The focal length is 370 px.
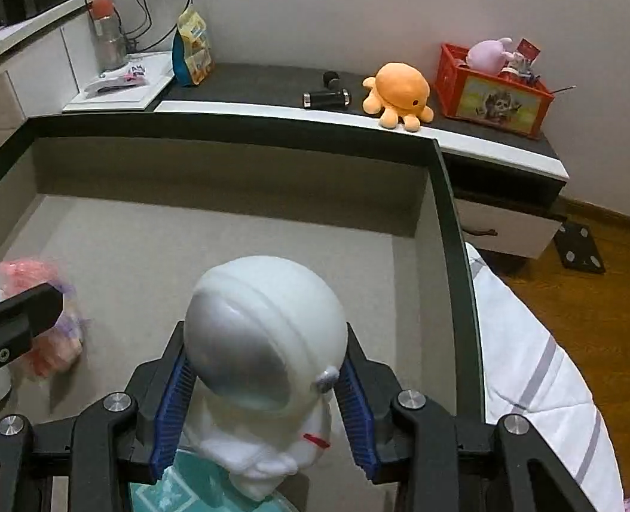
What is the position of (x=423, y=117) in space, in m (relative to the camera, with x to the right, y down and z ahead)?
(0.287, -0.348, 0.873)

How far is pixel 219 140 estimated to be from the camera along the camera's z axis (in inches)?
7.92

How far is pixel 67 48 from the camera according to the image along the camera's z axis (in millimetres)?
754

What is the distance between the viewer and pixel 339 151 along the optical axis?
20.1cm

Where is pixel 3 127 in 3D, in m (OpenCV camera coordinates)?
(-0.824, -0.346, 0.680)

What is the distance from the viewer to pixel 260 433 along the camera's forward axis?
0.095 m

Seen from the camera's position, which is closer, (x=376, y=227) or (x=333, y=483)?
(x=333, y=483)

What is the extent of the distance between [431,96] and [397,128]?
10.27 inches

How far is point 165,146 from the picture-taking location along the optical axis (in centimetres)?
20.4

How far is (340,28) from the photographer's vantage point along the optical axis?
954 millimetres

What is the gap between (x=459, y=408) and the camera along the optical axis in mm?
114

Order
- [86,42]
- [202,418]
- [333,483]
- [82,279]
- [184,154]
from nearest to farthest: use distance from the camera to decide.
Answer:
1. [202,418]
2. [333,483]
3. [82,279]
4. [184,154]
5. [86,42]

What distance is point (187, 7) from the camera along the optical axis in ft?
2.900

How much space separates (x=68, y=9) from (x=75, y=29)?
2.94 inches

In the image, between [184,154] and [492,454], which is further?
[184,154]

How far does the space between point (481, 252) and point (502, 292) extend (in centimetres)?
102.9

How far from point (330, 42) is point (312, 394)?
113.7cm
